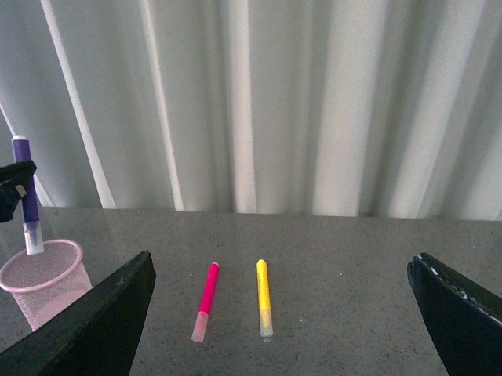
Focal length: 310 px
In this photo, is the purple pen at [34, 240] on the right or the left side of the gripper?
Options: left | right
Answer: left
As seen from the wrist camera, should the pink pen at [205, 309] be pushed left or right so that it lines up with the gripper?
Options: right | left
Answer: right
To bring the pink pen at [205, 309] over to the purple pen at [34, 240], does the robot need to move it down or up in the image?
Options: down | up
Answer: up
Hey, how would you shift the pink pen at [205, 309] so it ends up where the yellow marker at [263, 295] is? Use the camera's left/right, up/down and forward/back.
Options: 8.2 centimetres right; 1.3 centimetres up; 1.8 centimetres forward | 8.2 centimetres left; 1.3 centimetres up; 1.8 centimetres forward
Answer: 8.2 centimetres right; 1.3 centimetres up; 1.8 centimetres forward
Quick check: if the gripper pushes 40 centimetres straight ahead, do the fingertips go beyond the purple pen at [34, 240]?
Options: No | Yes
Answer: Yes
